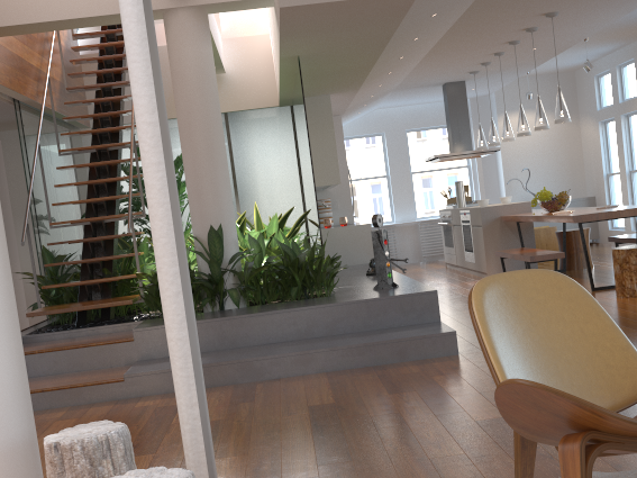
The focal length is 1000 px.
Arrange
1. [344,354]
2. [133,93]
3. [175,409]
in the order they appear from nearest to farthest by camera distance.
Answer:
[133,93] → [175,409] → [344,354]

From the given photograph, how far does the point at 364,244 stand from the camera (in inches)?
439

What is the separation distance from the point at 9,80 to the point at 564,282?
6.17 m

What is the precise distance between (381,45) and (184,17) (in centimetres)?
168

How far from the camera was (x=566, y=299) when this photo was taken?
3.07 meters

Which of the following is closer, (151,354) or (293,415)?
(293,415)

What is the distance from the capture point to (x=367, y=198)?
1634cm

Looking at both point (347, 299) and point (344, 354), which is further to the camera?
point (347, 299)

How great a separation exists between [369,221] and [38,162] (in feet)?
25.8

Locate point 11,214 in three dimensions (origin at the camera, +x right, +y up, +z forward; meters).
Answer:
(-3.57, 0.28, 11.77)

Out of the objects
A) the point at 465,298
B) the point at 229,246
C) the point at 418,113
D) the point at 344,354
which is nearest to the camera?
the point at 344,354

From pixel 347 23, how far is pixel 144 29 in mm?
3839

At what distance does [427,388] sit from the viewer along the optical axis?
5.24m

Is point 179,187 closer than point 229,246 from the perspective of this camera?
No

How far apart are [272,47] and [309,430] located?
7.09 m

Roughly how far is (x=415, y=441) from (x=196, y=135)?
386 cm

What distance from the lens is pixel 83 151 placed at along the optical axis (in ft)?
30.6

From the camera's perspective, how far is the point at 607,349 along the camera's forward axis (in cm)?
299

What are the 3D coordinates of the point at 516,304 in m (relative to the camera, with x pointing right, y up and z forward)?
(0.60, -0.20, 3.01)

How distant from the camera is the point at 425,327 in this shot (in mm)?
6581

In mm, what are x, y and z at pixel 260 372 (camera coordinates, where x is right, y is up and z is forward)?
(-364, -835, 6191)

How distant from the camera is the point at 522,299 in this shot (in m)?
3.04

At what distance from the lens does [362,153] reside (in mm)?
16364
